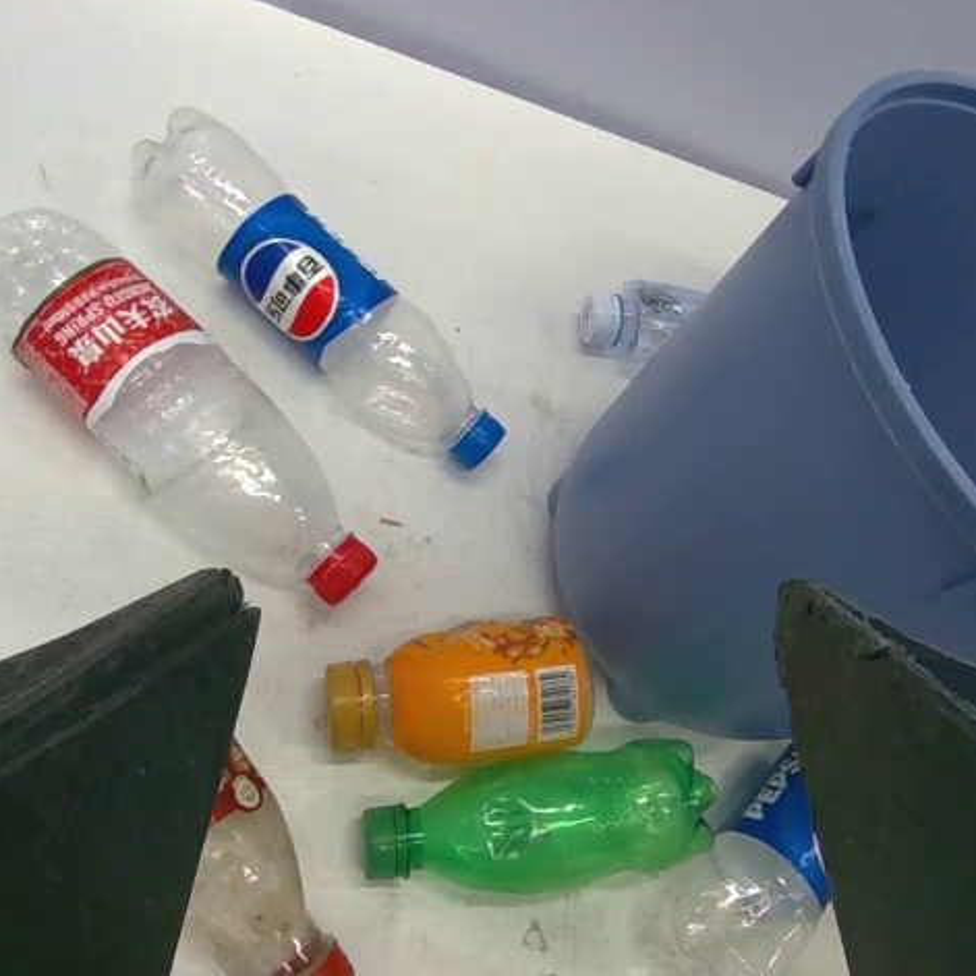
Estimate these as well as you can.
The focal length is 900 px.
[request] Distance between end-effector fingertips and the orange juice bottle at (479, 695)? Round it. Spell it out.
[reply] twenty-five centimetres
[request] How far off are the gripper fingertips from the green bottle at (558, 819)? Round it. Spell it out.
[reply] twenty-eight centimetres
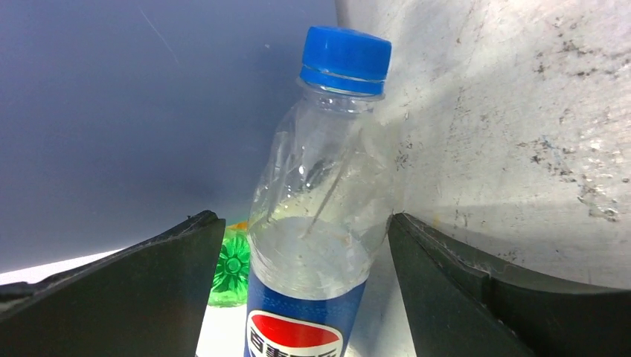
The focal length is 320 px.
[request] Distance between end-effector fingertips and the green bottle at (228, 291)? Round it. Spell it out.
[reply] twelve centimetres
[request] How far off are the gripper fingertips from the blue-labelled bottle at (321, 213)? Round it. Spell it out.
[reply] three centimetres
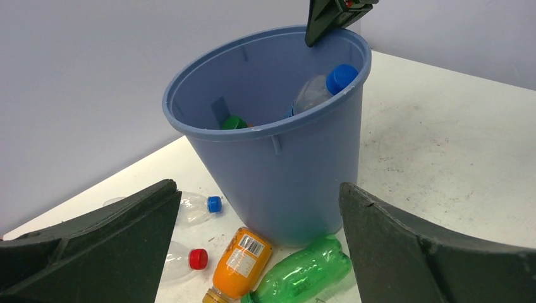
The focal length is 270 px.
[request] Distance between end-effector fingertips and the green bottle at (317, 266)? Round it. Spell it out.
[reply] twenty-seven centimetres
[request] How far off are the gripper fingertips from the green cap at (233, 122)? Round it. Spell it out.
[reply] thirty-two centimetres
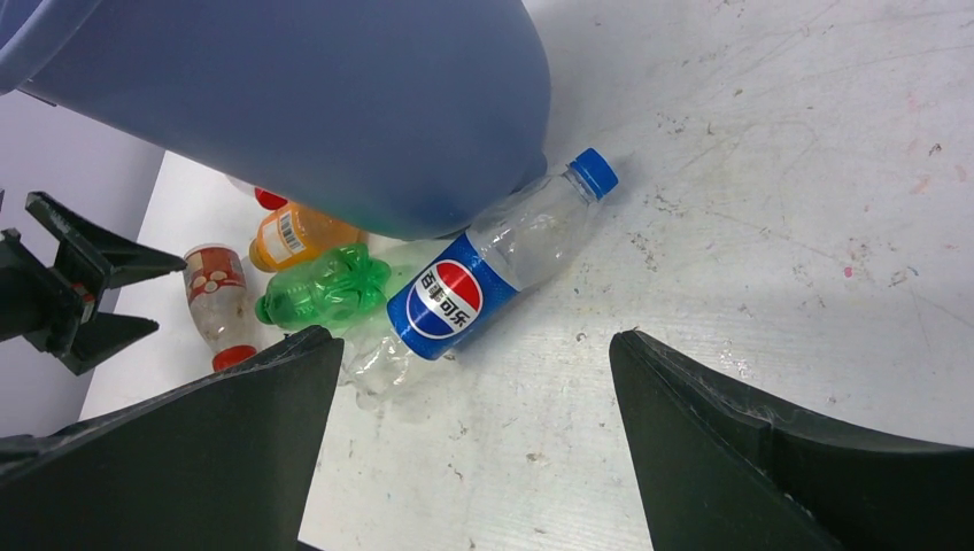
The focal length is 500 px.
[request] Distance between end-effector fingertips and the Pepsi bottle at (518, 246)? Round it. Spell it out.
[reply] eighteen centimetres
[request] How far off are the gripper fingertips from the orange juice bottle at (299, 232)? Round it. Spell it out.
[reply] thirty-one centimetres
